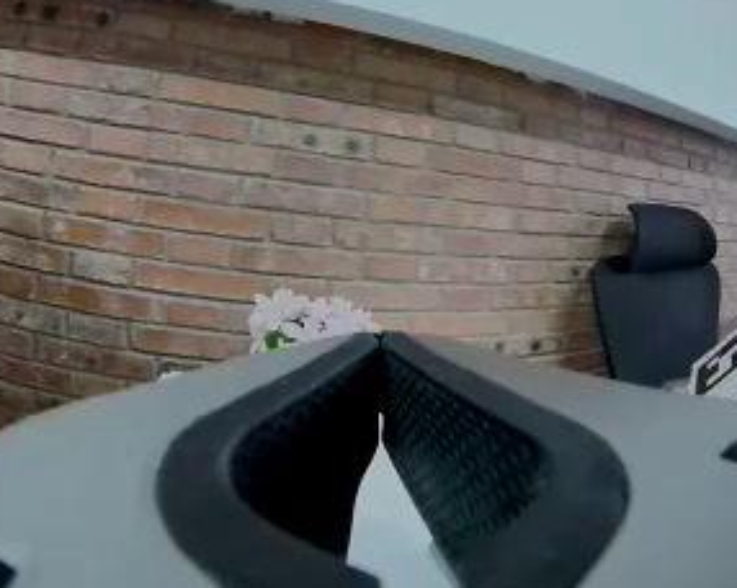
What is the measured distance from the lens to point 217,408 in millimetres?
82

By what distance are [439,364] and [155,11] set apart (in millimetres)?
830

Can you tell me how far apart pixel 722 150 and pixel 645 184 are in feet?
1.83

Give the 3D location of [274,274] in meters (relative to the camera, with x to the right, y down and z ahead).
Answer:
(-0.178, -0.032, 0.746)

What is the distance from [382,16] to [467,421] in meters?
0.69

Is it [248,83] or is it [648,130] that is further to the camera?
[648,130]

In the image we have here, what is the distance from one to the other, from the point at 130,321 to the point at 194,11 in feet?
2.01

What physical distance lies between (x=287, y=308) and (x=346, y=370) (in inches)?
19.60

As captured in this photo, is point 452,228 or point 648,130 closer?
point 452,228

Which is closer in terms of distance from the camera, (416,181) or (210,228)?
(210,228)

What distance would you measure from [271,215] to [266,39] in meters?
0.35

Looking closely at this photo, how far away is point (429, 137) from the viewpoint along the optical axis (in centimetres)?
76.7

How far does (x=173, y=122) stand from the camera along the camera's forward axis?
0.63 metres

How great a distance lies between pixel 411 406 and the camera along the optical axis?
107 millimetres

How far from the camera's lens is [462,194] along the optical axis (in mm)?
818

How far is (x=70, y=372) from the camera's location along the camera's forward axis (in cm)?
68.9

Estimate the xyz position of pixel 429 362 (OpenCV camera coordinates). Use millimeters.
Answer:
(15, 18, 103)

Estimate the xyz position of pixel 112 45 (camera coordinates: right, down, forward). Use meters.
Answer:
(-0.506, -0.432, 0.554)

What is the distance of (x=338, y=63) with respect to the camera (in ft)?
2.23

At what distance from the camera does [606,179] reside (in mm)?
935

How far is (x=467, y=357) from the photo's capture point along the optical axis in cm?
10.7
